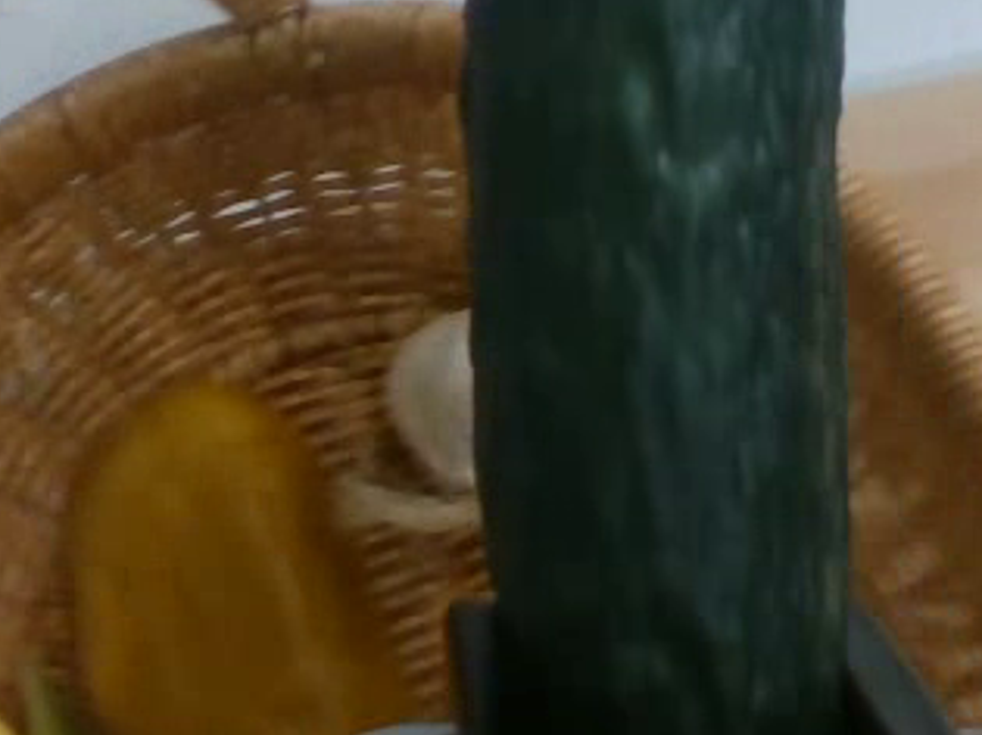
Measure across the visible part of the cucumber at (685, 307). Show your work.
Real size ≈ 3.0 cm
Endpoints: (476, 309), (844, 307)
Size in pixels = √((844 - 476)² + (309 - 307)²) = 368 px
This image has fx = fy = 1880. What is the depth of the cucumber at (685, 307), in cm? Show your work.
Distance from the camera = focal length × real size / size in pixels = 1880 × 3.0 / 368 = 15.3 cm
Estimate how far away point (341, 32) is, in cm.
38.0
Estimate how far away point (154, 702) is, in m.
0.371
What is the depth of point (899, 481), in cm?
35.1
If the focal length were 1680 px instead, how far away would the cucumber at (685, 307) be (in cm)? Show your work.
Distance from the camera = focal length × real size / size in pixels = 1680 × 3.0 / 368 = 13.7 cm
